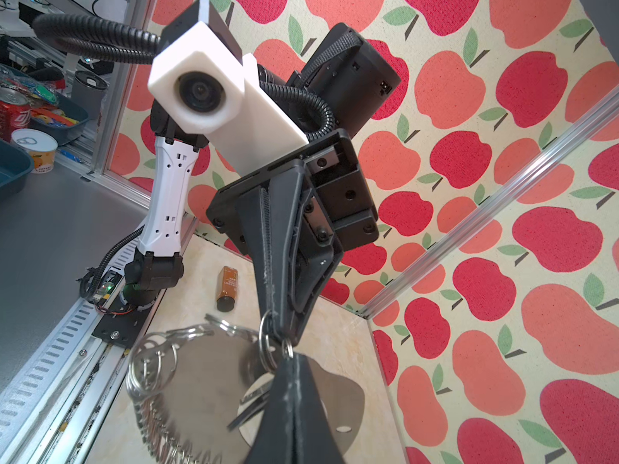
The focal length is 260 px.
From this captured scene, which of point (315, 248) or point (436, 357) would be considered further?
point (436, 357)

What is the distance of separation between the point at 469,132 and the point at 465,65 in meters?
0.16

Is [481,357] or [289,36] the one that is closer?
[289,36]

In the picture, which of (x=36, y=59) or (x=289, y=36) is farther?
(x=36, y=59)

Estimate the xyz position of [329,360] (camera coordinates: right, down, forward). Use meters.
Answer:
(0.054, 0.345, 0.769)

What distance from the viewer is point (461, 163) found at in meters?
0.78

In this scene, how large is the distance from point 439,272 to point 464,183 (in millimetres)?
285

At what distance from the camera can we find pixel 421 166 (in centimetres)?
76.9

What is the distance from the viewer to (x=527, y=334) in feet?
2.18

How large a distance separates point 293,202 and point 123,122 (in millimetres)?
743

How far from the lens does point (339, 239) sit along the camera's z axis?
0.18 meters

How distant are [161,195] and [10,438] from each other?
35.3cm

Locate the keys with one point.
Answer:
(253, 398)

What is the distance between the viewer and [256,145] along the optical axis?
0.15 m

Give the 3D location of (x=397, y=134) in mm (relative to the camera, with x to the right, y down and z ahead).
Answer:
(234, -248, 710)

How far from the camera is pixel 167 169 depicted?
16.57 inches

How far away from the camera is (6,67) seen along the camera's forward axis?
0.61m

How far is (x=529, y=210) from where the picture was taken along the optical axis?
777 millimetres
